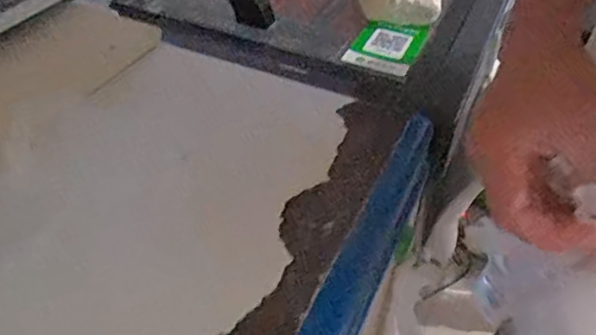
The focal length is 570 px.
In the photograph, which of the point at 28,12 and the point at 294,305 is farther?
the point at 28,12

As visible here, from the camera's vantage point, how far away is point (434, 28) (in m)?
0.752

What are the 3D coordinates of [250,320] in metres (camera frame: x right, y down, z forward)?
(-0.030, 0.097, 0.369)

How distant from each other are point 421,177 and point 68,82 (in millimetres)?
347

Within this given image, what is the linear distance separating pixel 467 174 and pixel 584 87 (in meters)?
0.394

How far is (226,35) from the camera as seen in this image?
0.708 meters

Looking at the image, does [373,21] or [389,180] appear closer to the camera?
[389,180]

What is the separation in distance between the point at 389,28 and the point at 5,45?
0.451 metres

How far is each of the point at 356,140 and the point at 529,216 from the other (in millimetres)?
203

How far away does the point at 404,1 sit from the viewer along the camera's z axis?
0.724 m

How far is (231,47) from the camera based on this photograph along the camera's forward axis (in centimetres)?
70.4

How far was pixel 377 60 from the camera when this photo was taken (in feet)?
2.259

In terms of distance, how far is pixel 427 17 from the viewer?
29.18 inches

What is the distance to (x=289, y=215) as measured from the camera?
1.444ft

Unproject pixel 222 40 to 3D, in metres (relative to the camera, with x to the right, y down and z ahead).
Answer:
(-0.094, -0.159, 0.702)

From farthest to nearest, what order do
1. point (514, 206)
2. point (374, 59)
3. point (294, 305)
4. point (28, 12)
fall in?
point (374, 59) → point (28, 12) → point (294, 305) → point (514, 206)

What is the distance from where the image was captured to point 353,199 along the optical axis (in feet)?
1.493

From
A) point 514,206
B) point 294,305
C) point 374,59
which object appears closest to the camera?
point 514,206

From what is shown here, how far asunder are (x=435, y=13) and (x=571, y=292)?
499 mm

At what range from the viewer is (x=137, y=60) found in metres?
0.590

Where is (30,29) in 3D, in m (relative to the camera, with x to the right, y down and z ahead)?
(-0.273, -0.141, 0.578)

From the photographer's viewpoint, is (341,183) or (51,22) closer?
(341,183)

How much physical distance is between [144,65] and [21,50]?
0.117m
